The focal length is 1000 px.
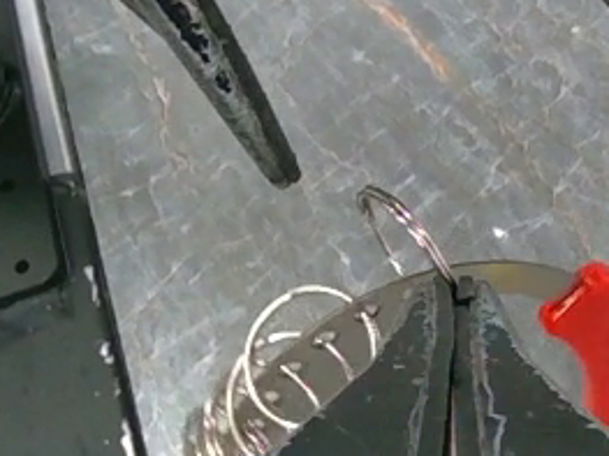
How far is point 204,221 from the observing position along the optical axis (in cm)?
43.8

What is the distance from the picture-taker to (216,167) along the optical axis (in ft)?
1.47

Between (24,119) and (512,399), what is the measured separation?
1.307 feet

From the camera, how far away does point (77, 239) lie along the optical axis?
444mm

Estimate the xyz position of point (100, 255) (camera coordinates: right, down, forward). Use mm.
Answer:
(-83, 11, 441)

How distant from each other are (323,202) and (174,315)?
0.251 ft

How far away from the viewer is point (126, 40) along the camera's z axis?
1.584ft

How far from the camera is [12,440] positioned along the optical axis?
412 mm

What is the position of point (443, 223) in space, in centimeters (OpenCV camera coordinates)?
(5.9, -0.2, 41.7)

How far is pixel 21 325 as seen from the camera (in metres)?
0.43

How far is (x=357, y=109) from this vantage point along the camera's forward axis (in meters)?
0.45

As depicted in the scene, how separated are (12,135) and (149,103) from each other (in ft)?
0.19

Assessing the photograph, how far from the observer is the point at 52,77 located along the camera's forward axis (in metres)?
0.48

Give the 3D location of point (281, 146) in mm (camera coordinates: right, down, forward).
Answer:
(-3, -12, 149)

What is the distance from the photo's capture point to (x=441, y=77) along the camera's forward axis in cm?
44.5
